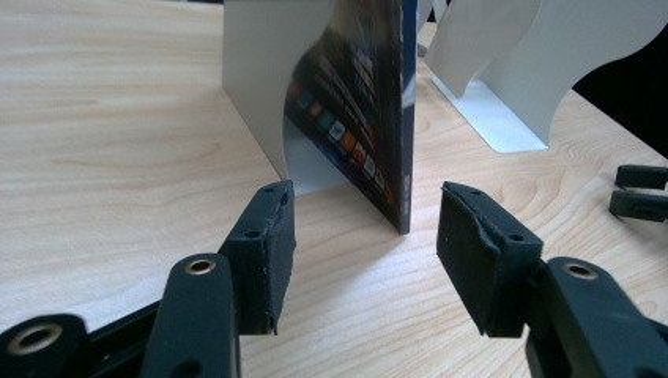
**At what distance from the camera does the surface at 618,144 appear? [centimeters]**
It's about 44.0 centimeters away.

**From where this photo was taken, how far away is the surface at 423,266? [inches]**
Close to 8.9 inches.

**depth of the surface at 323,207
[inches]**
9.4 inches from the camera.

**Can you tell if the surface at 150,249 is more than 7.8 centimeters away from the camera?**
yes

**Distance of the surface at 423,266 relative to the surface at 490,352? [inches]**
Straight line: 2.4 inches.

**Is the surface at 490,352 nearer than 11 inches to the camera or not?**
yes

